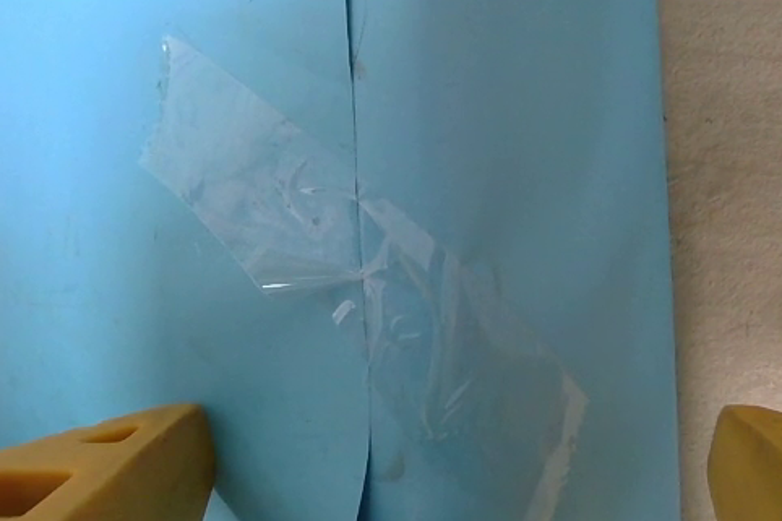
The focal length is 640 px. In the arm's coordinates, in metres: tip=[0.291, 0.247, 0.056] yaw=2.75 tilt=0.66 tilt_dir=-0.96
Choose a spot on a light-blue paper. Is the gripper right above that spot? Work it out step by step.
Light-blue paper: at (469, 111)
Going straight down, the gripper lands at: (567, 358)
Gap right in the image ≈ -0.019 m
Gap up in the image ≈ 0.048 m
Image right, in the arm's axes = (cos(yaw), sin(yaw)) = (cos(2.75), sin(2.75)) = (-0.924, 0.382)
Image up, in the arm's axes = (-sin(yaw), cos(yaw)) = (-0.382, -0.924)
Move = gap right × image right + gap up × image up = -0.019 × (-0.924, 0.382) + 0.048 × (-0.382, -0.924) = (-0.001, -0.052) m
Goal = tip + move = (0.291, 0.247) + (-0.001, -0.052) = (0.290, 0.195) m
Length of the move = √((-0.001)² + (-0.052)²) = 0.052 m
Lined up (within 0.02 m)? 0.052 ≥ 0.02, so no
